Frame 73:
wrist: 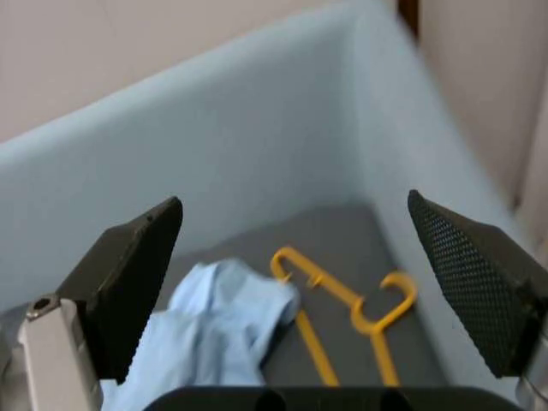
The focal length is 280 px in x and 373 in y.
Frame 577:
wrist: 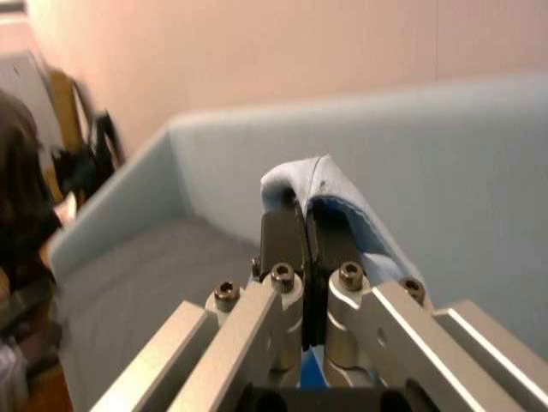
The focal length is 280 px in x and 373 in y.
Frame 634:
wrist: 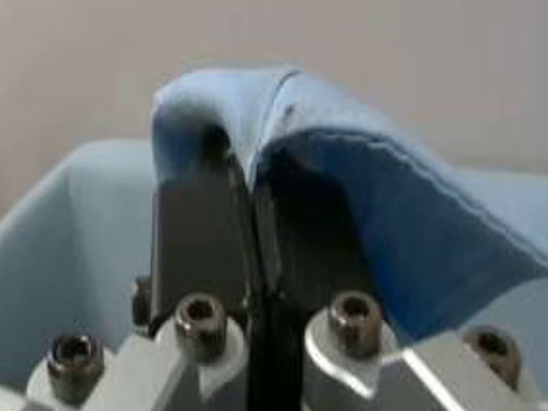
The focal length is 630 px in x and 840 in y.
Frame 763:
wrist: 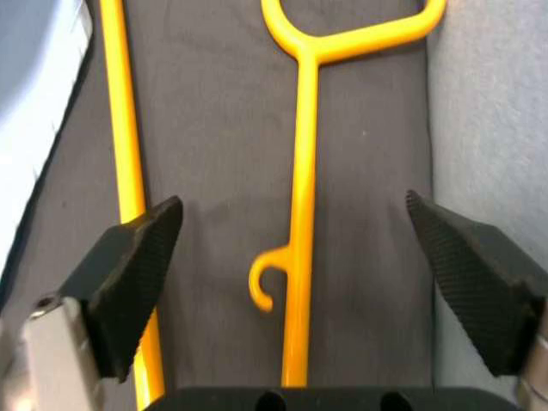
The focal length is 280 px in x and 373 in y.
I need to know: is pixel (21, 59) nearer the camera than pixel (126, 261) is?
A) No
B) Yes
A
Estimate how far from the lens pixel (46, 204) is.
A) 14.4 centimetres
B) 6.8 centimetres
A
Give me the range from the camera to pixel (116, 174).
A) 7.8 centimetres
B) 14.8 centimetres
B
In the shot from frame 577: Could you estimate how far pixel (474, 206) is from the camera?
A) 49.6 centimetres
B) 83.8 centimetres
A
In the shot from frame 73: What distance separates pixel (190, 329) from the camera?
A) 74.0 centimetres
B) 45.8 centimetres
B
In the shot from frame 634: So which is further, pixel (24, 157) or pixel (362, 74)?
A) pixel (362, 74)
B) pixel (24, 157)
B
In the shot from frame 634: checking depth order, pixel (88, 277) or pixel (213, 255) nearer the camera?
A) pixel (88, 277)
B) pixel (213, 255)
B
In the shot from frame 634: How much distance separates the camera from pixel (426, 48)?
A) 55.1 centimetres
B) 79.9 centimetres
B
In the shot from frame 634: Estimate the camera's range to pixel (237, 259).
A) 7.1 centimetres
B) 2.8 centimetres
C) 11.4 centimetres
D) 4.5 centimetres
C
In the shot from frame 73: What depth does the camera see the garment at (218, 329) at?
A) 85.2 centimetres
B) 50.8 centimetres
B
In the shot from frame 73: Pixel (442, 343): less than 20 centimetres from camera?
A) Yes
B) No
B
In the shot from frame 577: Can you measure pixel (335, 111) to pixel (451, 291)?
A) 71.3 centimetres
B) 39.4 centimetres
B
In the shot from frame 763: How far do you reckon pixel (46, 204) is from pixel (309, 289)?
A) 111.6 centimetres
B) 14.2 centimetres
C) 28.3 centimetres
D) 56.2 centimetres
B
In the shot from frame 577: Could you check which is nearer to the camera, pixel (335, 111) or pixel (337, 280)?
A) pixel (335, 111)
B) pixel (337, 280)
B
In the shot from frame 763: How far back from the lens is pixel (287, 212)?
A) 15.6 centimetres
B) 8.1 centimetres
A
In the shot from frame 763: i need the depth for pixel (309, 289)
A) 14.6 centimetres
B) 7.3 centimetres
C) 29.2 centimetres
A
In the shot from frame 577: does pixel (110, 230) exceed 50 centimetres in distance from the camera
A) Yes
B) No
A
